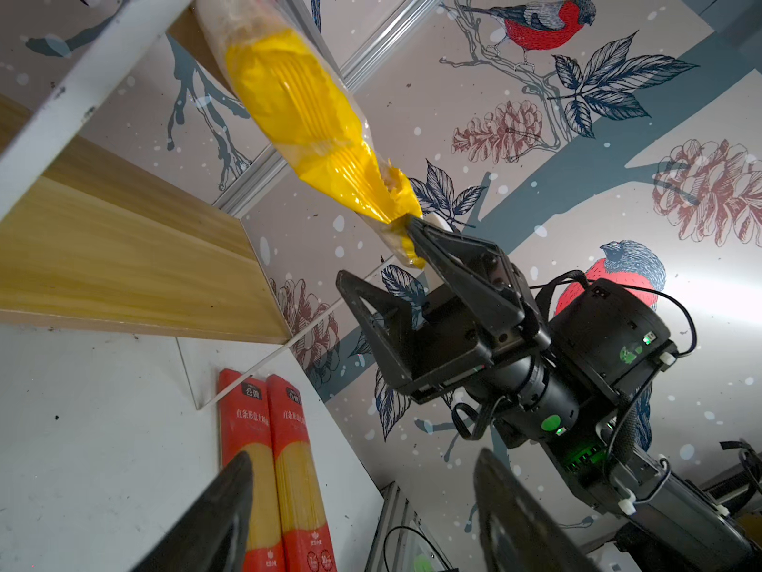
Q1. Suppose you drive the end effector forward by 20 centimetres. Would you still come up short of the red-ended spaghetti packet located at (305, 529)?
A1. no

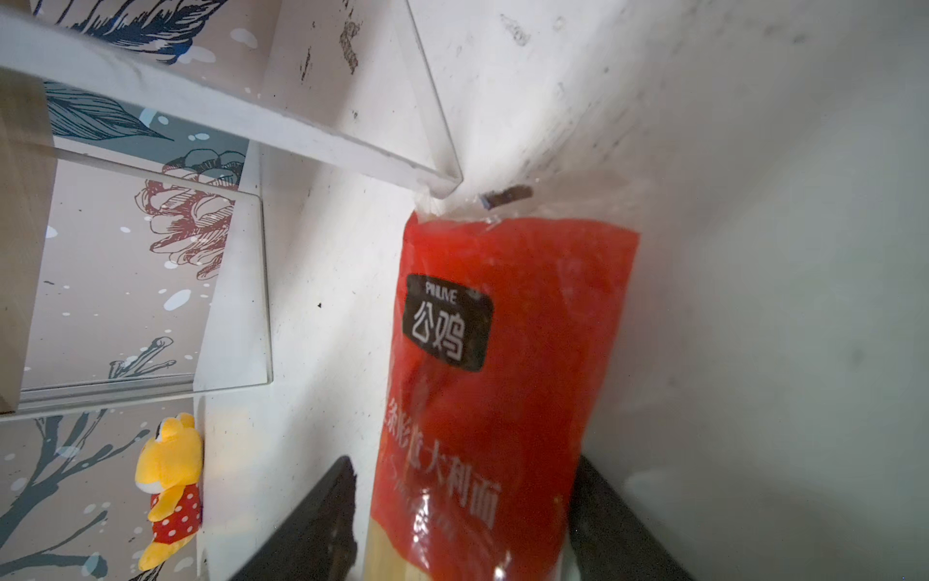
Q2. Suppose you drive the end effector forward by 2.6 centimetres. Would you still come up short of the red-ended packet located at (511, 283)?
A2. no

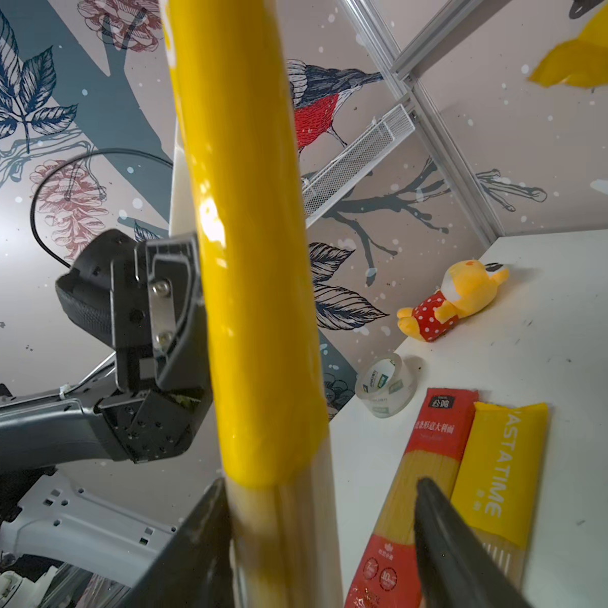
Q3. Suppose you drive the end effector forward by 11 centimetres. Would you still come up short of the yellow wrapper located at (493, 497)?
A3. yes

